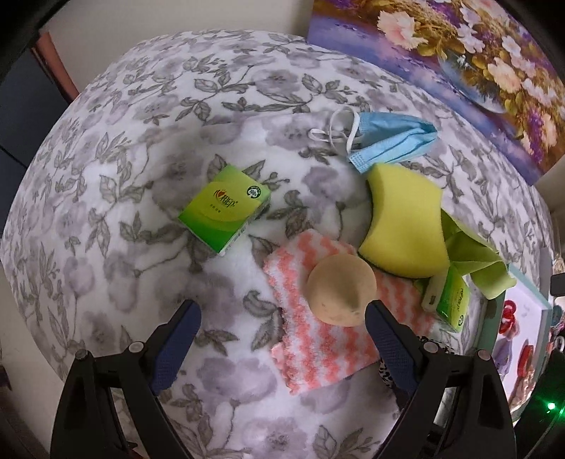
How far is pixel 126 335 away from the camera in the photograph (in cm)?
15.1

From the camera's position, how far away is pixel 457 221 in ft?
0.517

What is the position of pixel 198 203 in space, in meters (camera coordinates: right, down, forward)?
(-0.065, -0.030, 0.160)

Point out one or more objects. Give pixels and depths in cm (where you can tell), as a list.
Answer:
- tan round puff (341,293): 12.9 cm
- green tissue pack (226,208): 15.9 cm
- yellow sponge (406,226): 14.4 cm
- green cloth (473,261)
- blue face mask (388,141): 15.5 cm
- pink-and-white striped cloth (311,339): 14.5 cm

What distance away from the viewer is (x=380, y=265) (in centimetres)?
15.0

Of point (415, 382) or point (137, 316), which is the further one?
point (137, 316)

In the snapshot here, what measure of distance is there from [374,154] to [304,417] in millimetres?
236

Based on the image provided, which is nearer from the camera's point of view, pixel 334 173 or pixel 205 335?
pixel 205 335

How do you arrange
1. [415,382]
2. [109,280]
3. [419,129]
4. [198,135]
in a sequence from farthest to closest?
1. [198,135]
2. [109,280]
3. [419,129]
4. [415,382]

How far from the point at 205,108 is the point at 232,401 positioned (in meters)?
0.309

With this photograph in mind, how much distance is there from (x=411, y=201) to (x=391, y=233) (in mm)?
41

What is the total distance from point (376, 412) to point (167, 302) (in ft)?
0.711

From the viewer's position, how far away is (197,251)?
0.174 meters

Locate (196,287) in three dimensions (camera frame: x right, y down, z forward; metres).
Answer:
(-0.070, 0.037, 0.167)

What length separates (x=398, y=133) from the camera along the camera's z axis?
0.505ft

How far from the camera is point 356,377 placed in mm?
152

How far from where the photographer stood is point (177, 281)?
0.167 metres

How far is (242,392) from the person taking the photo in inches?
5.76
